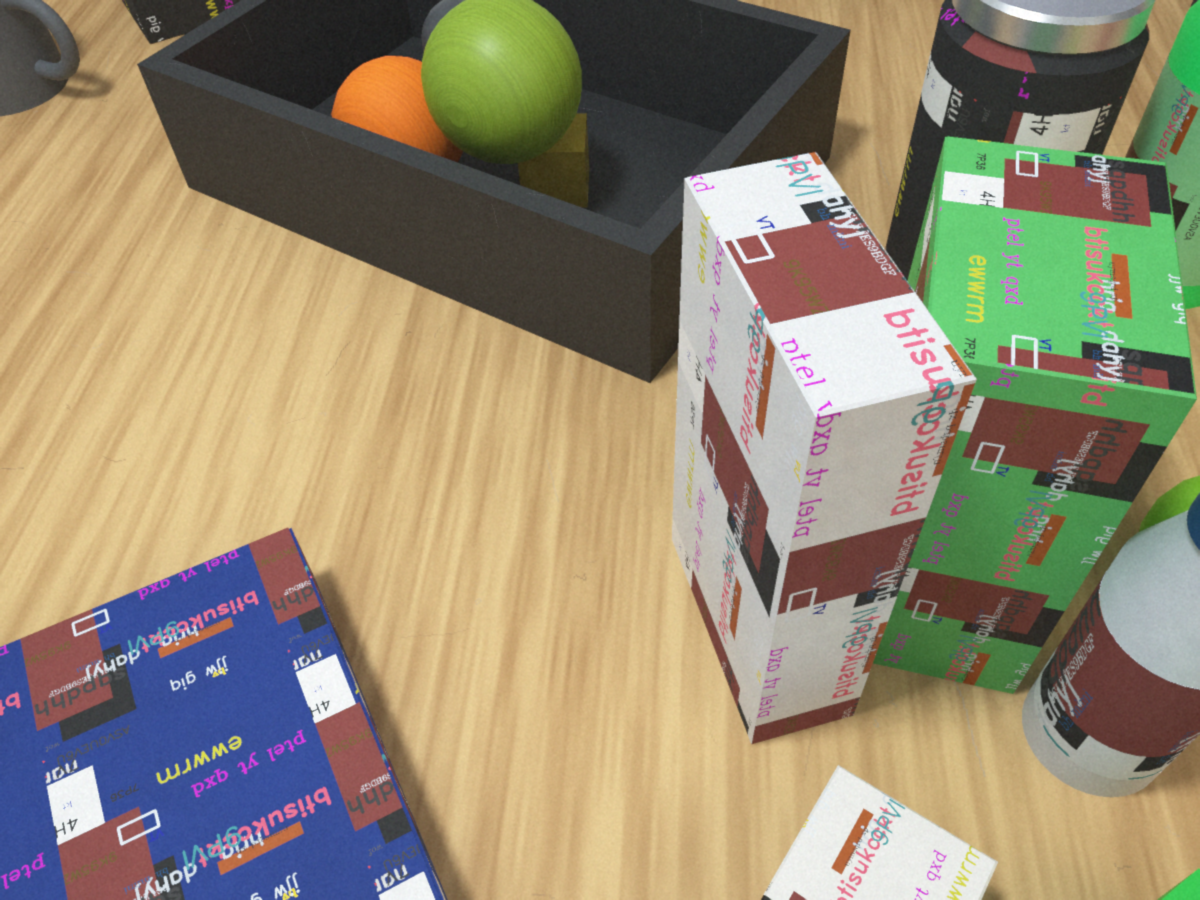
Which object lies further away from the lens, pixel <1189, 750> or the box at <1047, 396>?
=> Pixel <1189, 750>.
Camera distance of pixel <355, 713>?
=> About 32.8 centimetres.
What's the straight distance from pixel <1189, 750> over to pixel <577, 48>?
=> About 47.2 centimetres.
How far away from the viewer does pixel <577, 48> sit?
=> About 59.7 centimetres.
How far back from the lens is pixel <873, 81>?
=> About 61.6 centimetres.
